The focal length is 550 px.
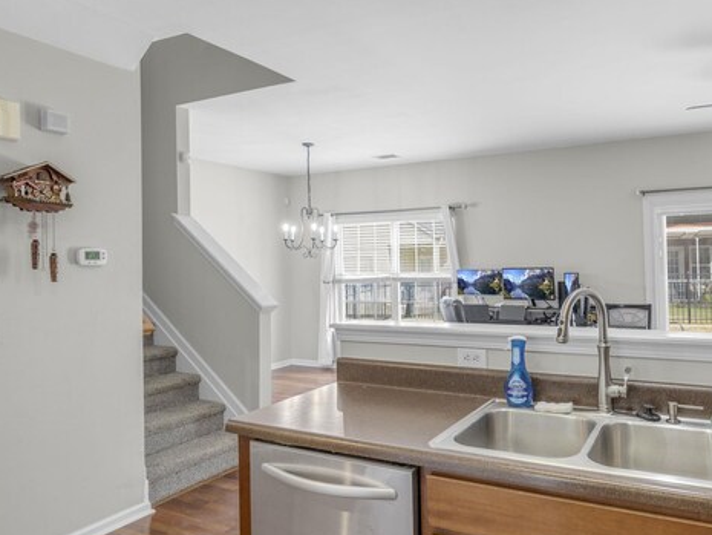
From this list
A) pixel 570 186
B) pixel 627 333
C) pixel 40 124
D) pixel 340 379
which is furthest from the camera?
pixel 570 186

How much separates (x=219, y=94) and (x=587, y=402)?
3423 millimetres

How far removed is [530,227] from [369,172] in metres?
2.19

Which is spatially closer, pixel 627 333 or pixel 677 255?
pixel 627 333

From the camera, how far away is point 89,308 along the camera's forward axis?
9.47ft

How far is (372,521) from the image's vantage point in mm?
1426

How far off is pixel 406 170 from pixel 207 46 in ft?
10.0

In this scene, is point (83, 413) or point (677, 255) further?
point (677, 255)

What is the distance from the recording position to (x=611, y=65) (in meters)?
3.28

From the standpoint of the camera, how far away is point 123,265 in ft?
9.97

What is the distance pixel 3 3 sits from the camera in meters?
2.51

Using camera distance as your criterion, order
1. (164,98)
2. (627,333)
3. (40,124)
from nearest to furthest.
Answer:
(627,333)
(40,124)
(164,98)

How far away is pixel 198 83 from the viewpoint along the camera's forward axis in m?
4.24

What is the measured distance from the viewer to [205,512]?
3.11m

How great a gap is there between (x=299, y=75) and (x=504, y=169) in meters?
3.11

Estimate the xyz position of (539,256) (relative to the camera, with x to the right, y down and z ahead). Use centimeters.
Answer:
(199, -12, 579)

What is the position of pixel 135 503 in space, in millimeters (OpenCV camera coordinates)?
(-1173, 1267, 3092)

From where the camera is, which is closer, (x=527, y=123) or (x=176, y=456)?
(x=176, y=456)

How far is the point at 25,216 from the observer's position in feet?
8.71

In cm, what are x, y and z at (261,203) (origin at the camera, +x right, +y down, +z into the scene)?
(-119, -82, 720)

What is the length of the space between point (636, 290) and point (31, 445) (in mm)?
5021

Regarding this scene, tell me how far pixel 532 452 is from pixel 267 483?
31.4 inches

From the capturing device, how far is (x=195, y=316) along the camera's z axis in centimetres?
426
